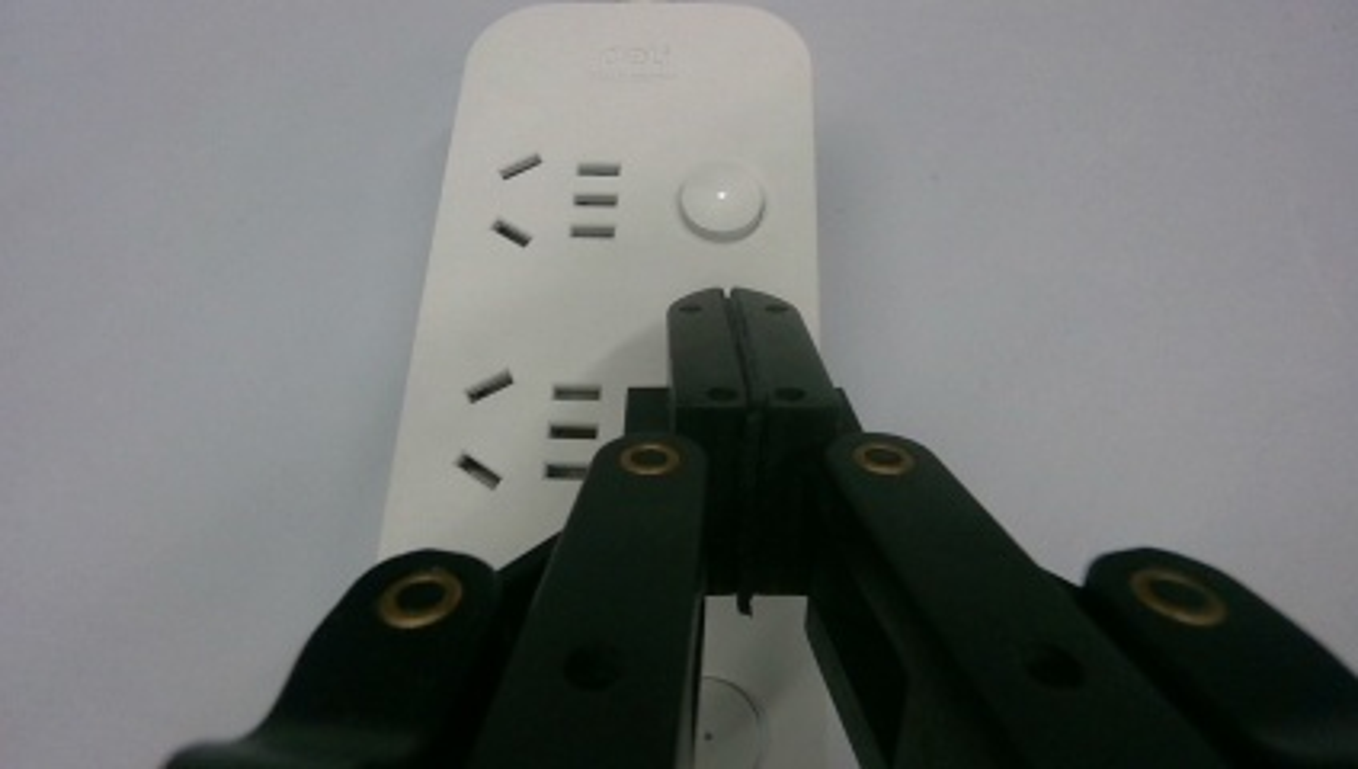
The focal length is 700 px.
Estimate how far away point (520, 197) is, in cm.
12.8
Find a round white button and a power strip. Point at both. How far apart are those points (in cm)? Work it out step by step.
Round white button: pixel (719, 203), depth ≈ 12.4 cm
Power strip: pixel (530, 289), depth ≈ 12.2 cm
Offset across the image ≈ 3.7 cm
Depth offset = 12.4 - 12.2 = 0.2 cm
Distance = √(offset across the image² + depth offset²) = √(3.7² + 0.2²) = 3.7 cm
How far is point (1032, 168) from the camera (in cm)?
16.2
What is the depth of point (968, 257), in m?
0.155
